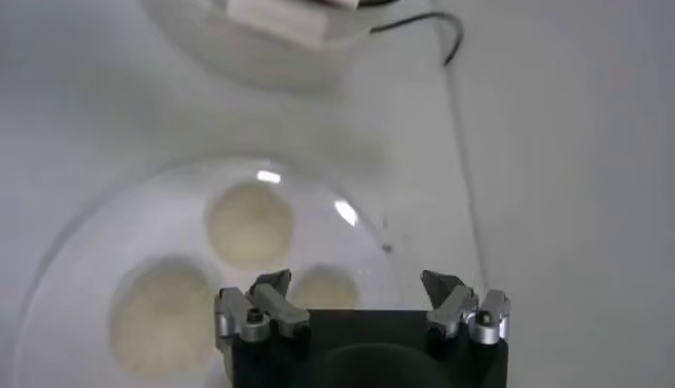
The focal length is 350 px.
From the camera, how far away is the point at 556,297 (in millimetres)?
416

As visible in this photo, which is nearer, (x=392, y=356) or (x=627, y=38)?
(x=392, y=356)

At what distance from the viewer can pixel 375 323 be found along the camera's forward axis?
15.4cm

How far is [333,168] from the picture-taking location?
1.230ft

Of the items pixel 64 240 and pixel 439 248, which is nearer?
pixel 64 240

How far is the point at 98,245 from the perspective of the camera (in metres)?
0.282

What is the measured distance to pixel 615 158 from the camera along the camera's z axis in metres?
0.362

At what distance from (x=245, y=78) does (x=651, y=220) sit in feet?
1.399

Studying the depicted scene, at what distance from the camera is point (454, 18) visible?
1.637 ft

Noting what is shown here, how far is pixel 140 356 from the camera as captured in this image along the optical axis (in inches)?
11.03

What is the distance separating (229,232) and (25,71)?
0.220 meters

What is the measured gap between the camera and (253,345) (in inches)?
5.45

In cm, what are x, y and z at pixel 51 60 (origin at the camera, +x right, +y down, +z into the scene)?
(-25.7, -11.9, 30.4)

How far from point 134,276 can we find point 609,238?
1.527 ft

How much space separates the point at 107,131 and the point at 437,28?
425 mm

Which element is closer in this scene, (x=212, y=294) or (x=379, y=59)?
(x=212, y=294)

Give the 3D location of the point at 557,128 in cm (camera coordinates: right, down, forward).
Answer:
(27.0, -8.4, 42.8)
